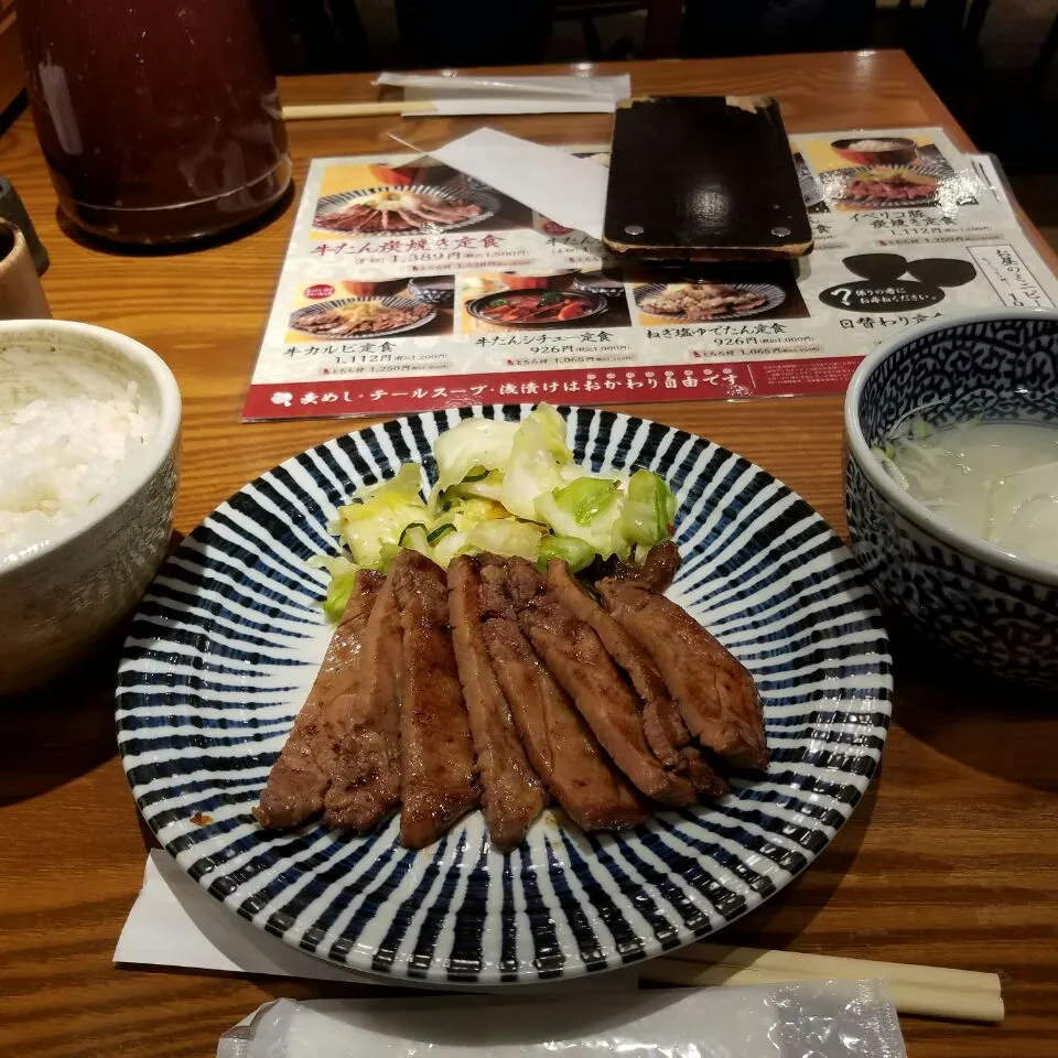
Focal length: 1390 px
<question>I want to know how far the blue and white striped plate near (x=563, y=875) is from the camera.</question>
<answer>From the viewpoint of this photo, the blue and white striped plate near (x=563, y=875) is 37.9 centimeters away.</answer>
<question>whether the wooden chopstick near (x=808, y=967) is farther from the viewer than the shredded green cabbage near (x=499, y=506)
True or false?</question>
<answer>false</answer>
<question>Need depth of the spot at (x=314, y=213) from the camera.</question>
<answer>The z-distance from the camera to the spot at (x=314, y=213) is 71.2 centimeters.</answer>
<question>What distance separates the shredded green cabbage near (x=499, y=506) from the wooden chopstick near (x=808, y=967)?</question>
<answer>Measured point to point, the shredded green cabbage near (x=499, y=506) and the wooden chopstick near (x=808, y=967) are 19.6 centimeters apart.</answer>
